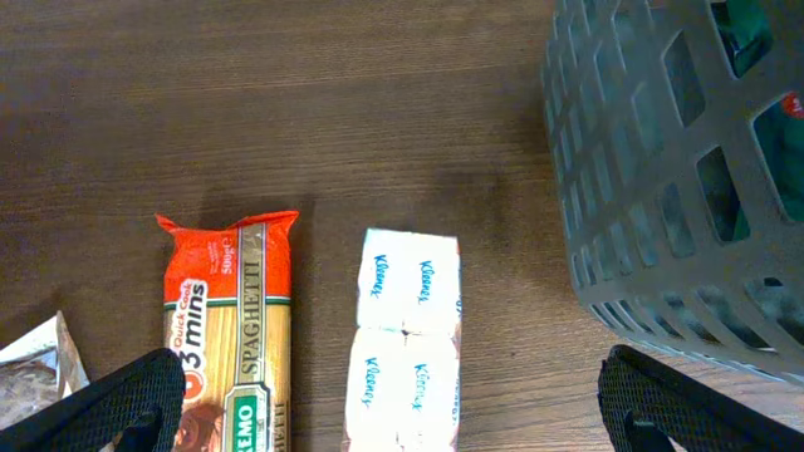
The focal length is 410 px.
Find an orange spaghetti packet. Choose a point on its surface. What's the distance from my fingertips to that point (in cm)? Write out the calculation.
Where the fingertips would meet: at (400, 371), depth ≈ 9.5 cm
Orange spaghetti packet: at (233, 325), depth ≈ 25.3 cm
Ahead = object depth - fingertip depth = 25.3 - 9.5 = 15.8 cm
Right of the fingertips ≈ -10.6 cm
Down from the fingertips ≈ 2.8 cm
Distance = sqrt(ahead^2 + right^2 + down^2) = sqrt(15.8^2 + (-10.6)^2 + 2.8^2) = 19.2 cm
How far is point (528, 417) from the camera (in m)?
0.26
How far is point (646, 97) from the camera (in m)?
0.15
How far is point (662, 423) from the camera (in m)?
0.07
